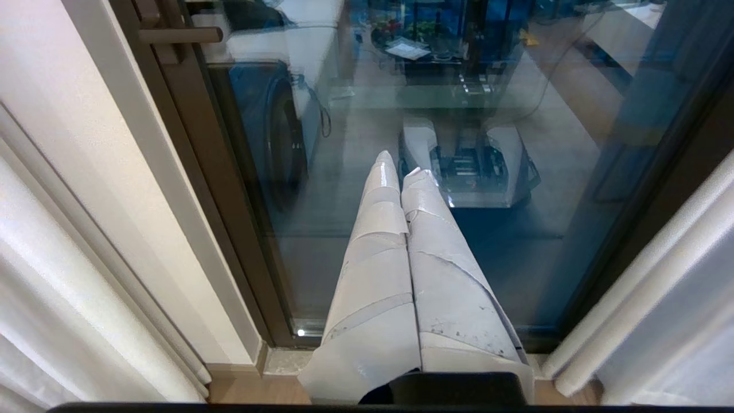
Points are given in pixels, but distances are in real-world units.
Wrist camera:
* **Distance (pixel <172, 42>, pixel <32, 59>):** 7.0 inches
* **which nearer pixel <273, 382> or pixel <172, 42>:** pixel <172, 42>
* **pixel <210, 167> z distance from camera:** 29.2 inches
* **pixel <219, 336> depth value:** 41.3 inches
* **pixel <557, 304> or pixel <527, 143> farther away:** pixel <557, 304>
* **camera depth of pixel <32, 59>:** 19.6 inches
